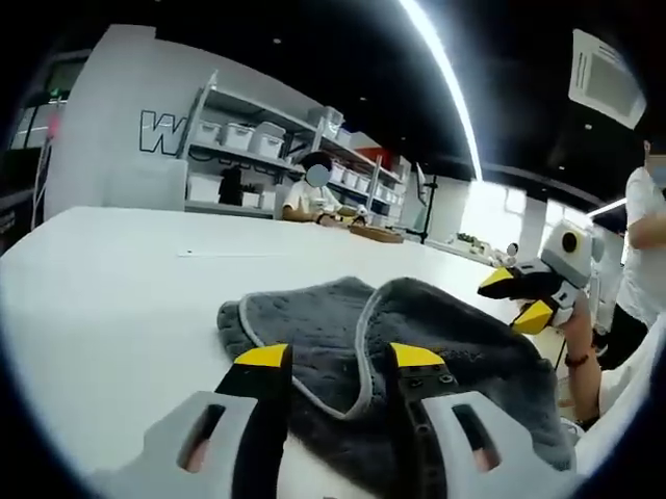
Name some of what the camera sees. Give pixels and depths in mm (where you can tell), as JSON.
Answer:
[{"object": "white table", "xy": [114, 301]}, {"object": "dark grey towel", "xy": [437, 343], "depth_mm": 160}, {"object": "person", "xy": [312, 192], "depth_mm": 1776}]

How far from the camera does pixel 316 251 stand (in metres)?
0.649

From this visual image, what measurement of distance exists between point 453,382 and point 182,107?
9.648 ft

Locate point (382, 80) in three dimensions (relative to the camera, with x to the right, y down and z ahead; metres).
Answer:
(0.609, -2.269, 2.256)

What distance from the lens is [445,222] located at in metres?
5.289

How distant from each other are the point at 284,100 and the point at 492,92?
2868 millimetres

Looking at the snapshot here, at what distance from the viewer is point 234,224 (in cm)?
80.4

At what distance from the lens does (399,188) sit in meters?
4.957

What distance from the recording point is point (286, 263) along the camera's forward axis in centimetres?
46.3

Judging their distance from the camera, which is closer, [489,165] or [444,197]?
[489,165]

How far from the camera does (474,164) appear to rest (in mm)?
3791

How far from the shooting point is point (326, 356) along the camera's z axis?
0.154 metres

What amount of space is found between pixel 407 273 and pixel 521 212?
5804 mm

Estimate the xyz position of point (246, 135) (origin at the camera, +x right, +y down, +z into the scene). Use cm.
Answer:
(-90.6, -114.2, 185.0)

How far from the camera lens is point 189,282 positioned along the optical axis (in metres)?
0.257

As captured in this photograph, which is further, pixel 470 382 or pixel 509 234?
pixel 509 234

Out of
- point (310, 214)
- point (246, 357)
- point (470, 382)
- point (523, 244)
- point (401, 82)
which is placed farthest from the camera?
point (523, 244)

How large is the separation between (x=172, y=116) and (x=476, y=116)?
13.531 feet
